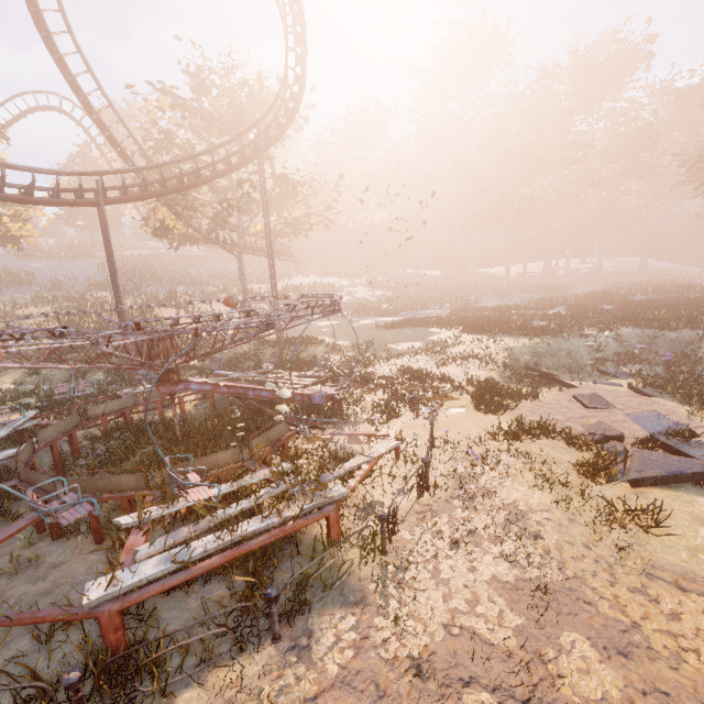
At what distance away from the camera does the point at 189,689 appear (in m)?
3.99

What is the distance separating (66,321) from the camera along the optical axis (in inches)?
1178

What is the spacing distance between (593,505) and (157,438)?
1145cm

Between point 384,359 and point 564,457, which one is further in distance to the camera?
point 384,359

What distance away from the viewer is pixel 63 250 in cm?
5875

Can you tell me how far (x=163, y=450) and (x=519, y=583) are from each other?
900 cm

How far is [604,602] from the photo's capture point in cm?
473

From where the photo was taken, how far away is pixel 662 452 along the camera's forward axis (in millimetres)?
8656

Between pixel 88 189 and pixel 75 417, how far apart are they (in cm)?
1219

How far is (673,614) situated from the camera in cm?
477

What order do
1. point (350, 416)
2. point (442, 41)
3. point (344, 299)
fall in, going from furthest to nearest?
point (442, 41)
point (344, 299)
point (350, 416)

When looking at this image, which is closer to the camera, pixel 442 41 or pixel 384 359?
pixel 384 359

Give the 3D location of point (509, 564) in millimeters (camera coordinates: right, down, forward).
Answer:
(2402, 3238, 5355)

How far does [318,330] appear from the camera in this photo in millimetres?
28281

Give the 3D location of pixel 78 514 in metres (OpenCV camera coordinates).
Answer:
(-3.97, 2.36, 5.12)

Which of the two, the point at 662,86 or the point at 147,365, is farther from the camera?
the point at 662,86

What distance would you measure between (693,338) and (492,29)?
61.8 metres

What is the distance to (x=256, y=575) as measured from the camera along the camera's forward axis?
557cm

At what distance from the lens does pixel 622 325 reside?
2056 cm

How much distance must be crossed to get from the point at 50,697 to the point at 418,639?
4.33m

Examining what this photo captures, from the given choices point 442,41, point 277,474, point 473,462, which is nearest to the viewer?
point 277,474

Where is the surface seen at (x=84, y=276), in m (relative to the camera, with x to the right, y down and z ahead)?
(-33.86, -9.53, 44.50)

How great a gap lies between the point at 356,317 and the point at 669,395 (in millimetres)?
26393
